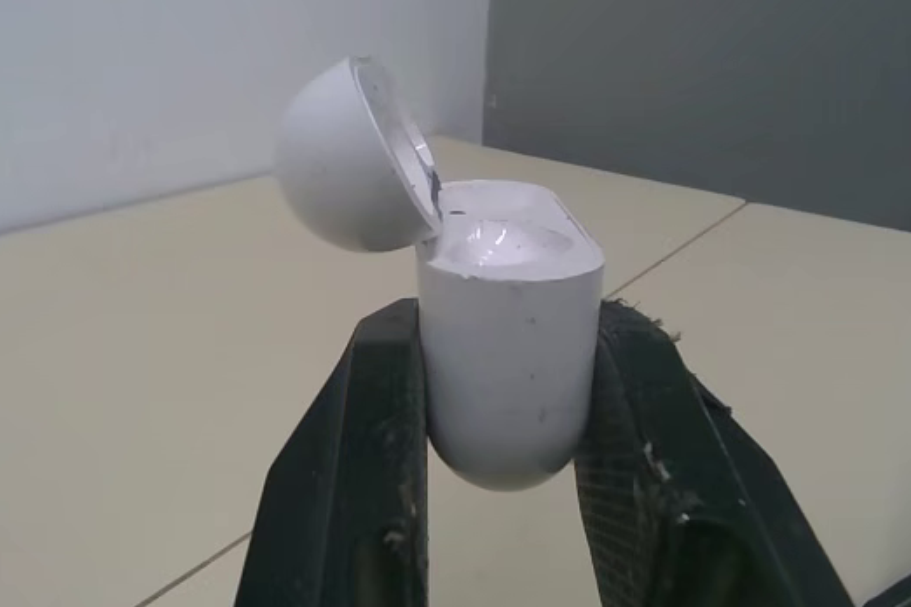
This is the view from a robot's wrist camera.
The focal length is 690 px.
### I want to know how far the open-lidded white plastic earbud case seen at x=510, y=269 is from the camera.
Its depth is about 3 in.

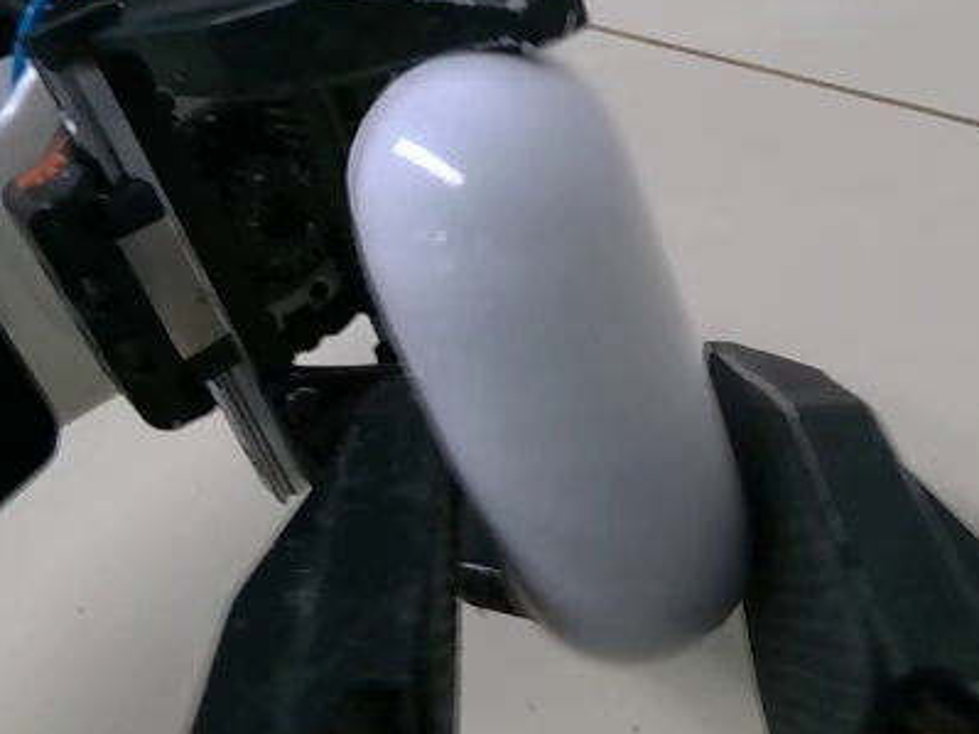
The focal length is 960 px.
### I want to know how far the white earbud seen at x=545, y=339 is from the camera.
Its depth is about 3 in.

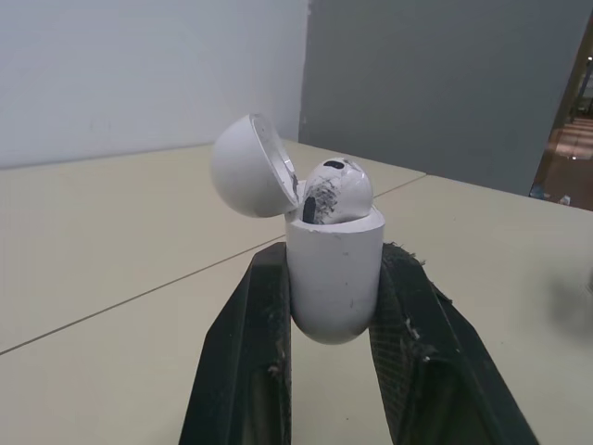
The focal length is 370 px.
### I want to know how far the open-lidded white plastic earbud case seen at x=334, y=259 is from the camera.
Its depth is about 3 in.

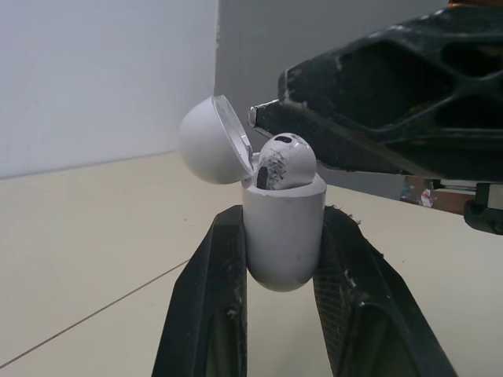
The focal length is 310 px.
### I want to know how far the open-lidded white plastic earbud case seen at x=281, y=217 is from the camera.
Its depth is about 3 in.

